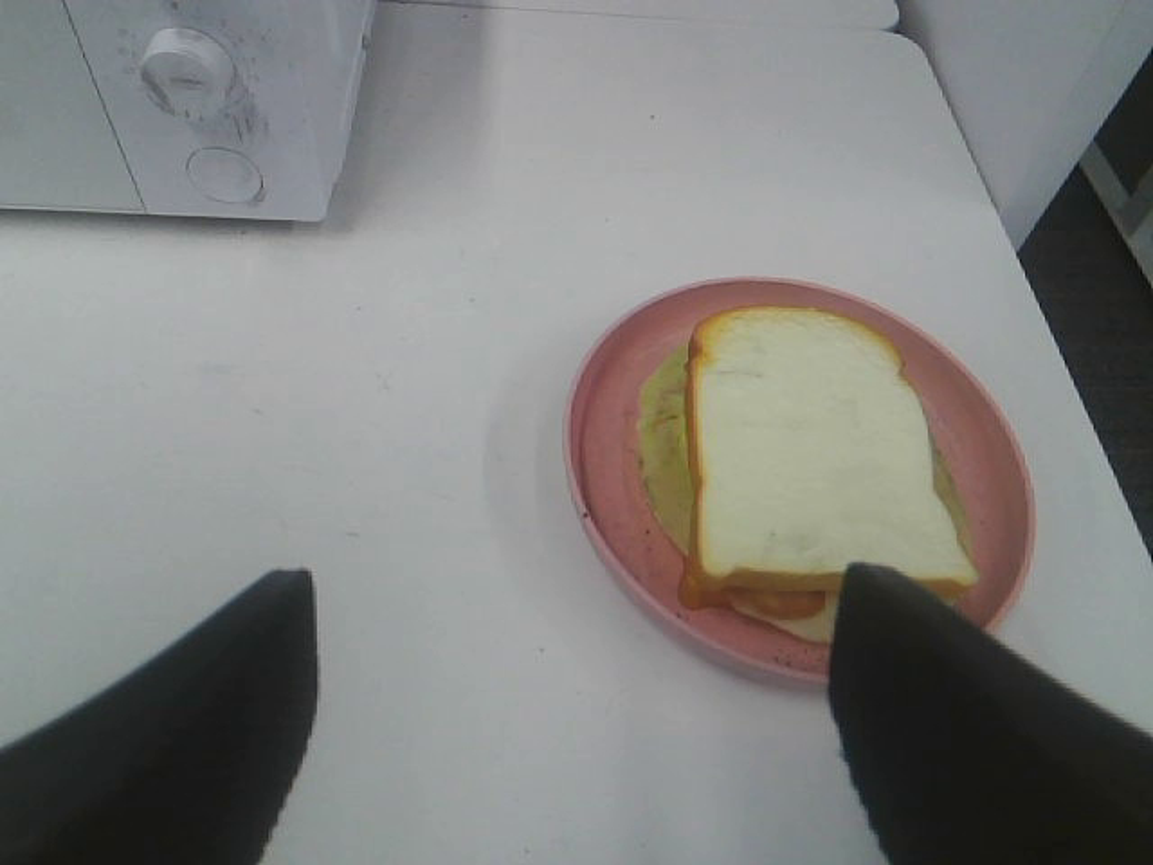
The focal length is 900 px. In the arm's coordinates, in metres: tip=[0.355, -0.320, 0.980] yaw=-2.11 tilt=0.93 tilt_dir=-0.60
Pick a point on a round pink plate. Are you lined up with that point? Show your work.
Round pink plate: at (604, 453)
Going straight down, the gripper lands at: (506, 850)
Offset right in the image ≈ 0.040 m
Offset up in the image ≈ 0.164 m
Image right, in the arm's axes = (cos(yaw), sin(yaw)) = (cos(-2.11), sin(-2.11)) = (-0.513, -0.858)
Image up, in the arm's axes = (-sin(yaw), cos(yaw)) = (0.858, -0.513)
Move = offset right × image right + offset up × image up = 0.040 × (-0.513, -0.858) + 0.164 × (0.858, -0.513) = (0.120, -0.118) m
Target = tip + move = (0.355, -0.320) + (0.120, -0.118) = (0.475, -0.438) m
Length of the move = √(0.120² + (-0.118)²) = 0.168 m
Lined up (within 0.02 m)? 0.168 ≥ 0.02, so no
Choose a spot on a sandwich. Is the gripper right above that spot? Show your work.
Sandwich: at (802, 453)
Going straight down, the gripper lands at: (506, 850)
Offset right in the image ≈ 0.116 m
Offset up in the image ≈ 0.144 m
Image right, in the arm's axes = (cos(yaw), sin(yaw)) = (cos(-2.11), sin(-2.11)) = (-0.513, -0.858)
Image up, in the arm's axes = (-sin(yaw), cos(yaw)) = (0.858, -0.513)
Move = offset right × image right + offset up × image up = 0.116 × (-0.513, -0.858) + 0.144 × (0.858, -0.513) = (0.064, -0.173) m
Target = tip + move = (0.355, -0.320) + (0.064, -0.173) = (0.419, -0.493) m
Length of the move = √(0.064² + (-0.173)²) = 0.184 m
Lined up (within 0.02 m)? 0.184 ≥ 0.02, so no
